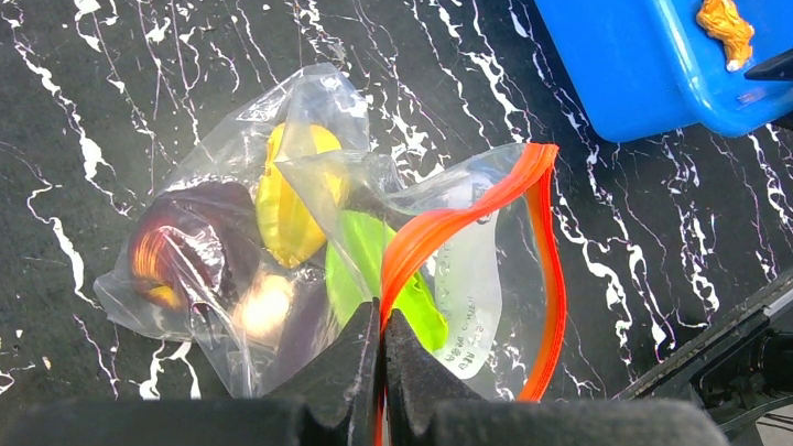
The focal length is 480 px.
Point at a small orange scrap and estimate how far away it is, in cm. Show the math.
Location: (726, 25)
Edge pixels: (710, 36), (740, 16)
Size in pixels = sqrt((740 - 710)**2 + (36 - 16)**2) = 36 px
Physical size ~ 3.8 cm
Depth = focal length * physical size / size in pixels = 480 * 3.8 / 36 = 50.7 cm
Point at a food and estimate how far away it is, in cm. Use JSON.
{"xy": [288, 208], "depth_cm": 31.4}
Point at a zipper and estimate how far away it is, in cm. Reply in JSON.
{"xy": [447, 223], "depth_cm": 13.9}
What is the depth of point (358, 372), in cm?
9.1
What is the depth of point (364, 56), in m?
0.381
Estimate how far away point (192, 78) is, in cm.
33.6
